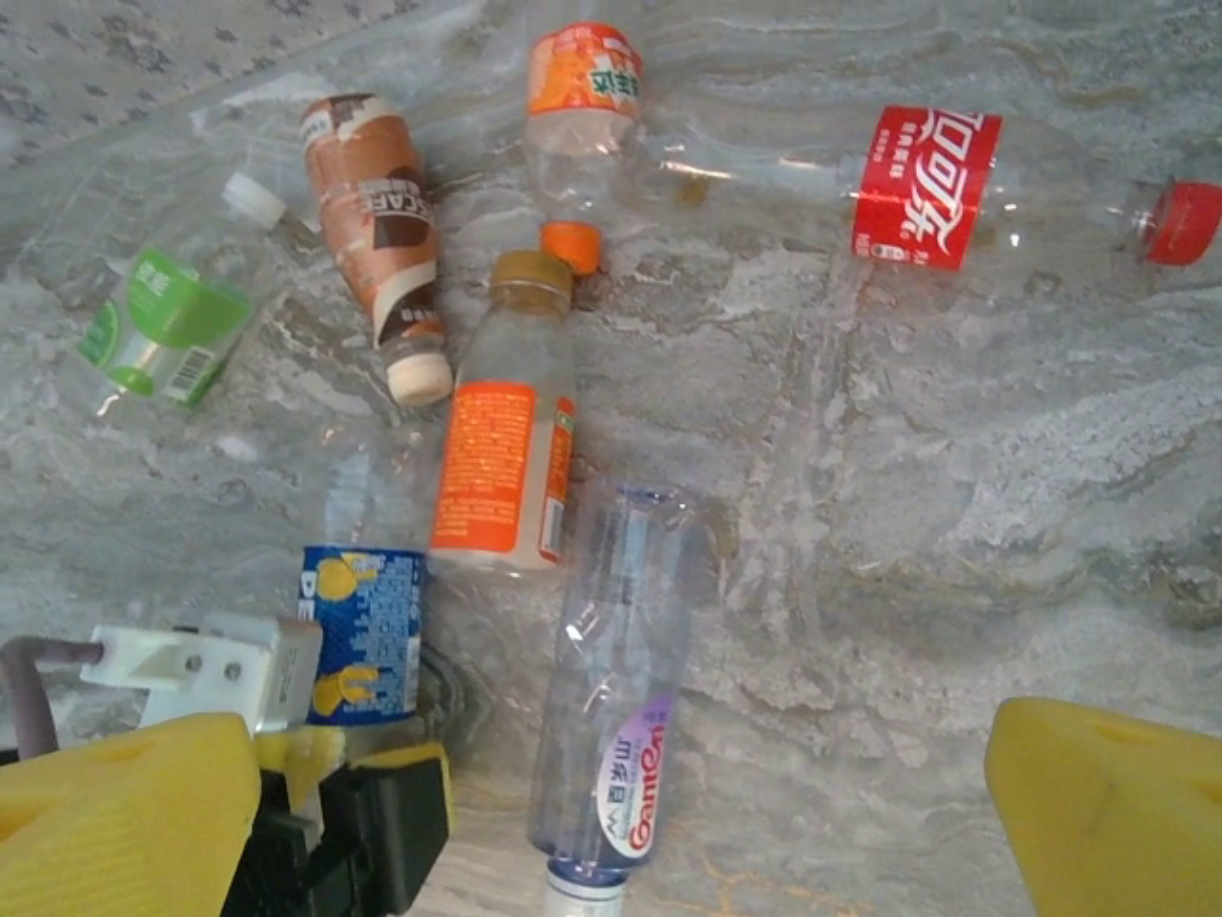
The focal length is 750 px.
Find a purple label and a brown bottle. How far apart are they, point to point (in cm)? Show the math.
Purple label: at (631, 774), depth ≈ 28.8 cm
Brown bottle: at (363, 161), depth ≈ 38.2 cm
Offset across the image ≈ 30.7 cm
Depth offset = 38.2 − 28.8 = 9.4 cm
Distance = √(offset across the image² + depth offset²) = √(30.7² + 9.4²) = 32.1 cm
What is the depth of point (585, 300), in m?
0.390
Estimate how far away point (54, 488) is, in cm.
48.3
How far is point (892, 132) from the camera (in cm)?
29.3
